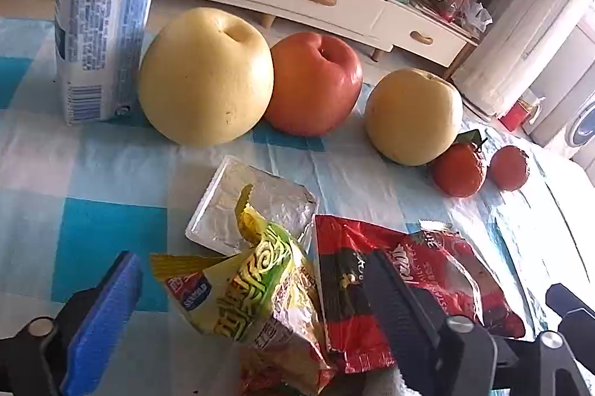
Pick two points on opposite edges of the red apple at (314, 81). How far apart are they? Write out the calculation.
Physical span: about 7.1 cm
Opposite edges: (309, 137), (320, 34)
Span in pixels = sqrt((320 - 309)^2 + (137 - 34)^2) = 104 px
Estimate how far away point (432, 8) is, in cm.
129.7
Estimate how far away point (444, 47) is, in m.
1.41
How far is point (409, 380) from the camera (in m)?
0.07
